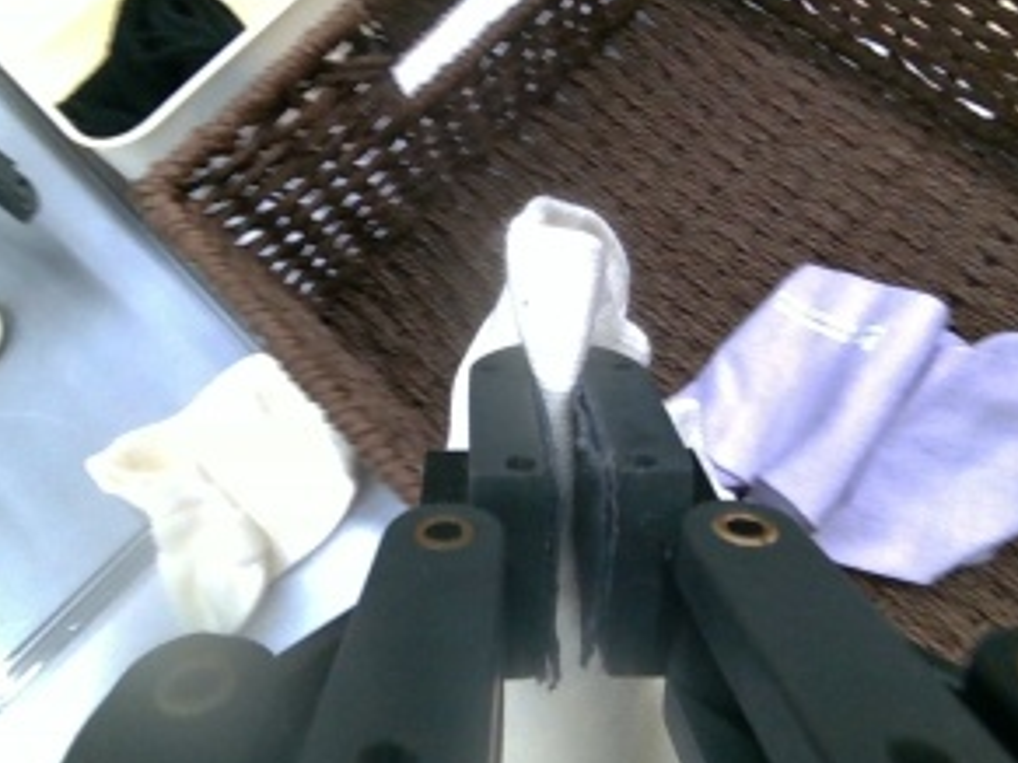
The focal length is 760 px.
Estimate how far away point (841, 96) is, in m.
0.33
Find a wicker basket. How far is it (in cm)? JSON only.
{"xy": [925, 117], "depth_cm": 31.5}
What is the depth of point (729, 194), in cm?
31.7
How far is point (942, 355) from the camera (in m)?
0.25
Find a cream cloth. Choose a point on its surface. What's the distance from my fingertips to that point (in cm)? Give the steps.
Where the fingertips would meet: at (544, 406), depth ≈ 11.2 cm
Cream cloth: at (236, 477), depth ≈ 30.9 cm
Ahead = object depth − fingertip depth = 30.9 − 11.2 = 19.7 cm
Right of the fingertips ≈ -11.0 cm
Down from the fingertips ≈ 4.0 cm
Total distance = √(ahead² + right² + down²) = √(19.7² + (-11.0)² + 4.0²) = 22.9 cm
